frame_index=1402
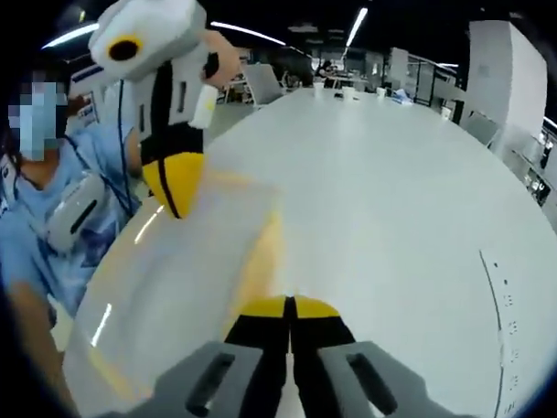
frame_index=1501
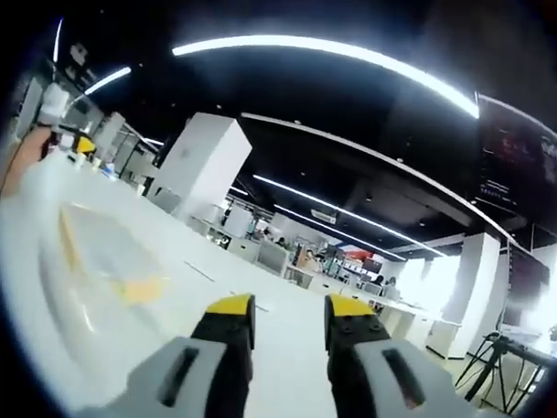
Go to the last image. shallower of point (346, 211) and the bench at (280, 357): bench at (280, 357)
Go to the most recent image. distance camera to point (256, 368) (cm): 19.6
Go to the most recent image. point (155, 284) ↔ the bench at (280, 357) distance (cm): 26.0
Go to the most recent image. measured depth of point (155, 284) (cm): 29.2
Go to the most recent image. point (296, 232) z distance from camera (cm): 489.0
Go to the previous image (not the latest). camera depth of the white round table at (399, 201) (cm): 24.8
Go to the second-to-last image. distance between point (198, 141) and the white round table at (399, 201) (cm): 27.0
